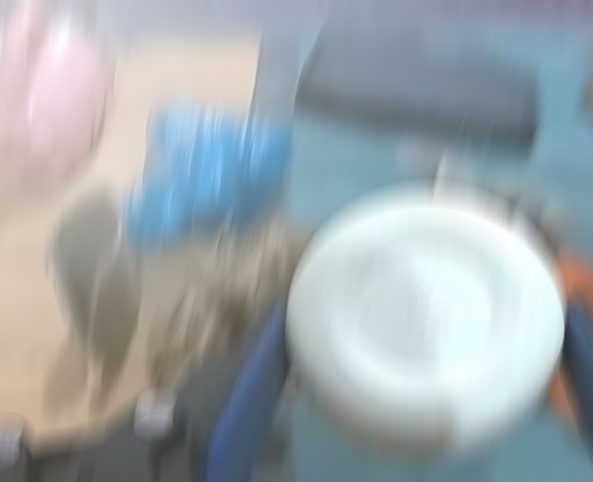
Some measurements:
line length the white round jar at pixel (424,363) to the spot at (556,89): 13.0 inches.
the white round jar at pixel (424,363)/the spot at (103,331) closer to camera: The white round jar at pixel (424,363).
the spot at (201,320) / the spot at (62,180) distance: 6.1 inches.
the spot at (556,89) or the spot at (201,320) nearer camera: The spot at (201,320).
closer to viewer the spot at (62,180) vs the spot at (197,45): The spot at (62,180).
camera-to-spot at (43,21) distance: 10.5 inches.
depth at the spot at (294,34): 15.6 inches.
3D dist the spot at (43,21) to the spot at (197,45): 5.5 inches.
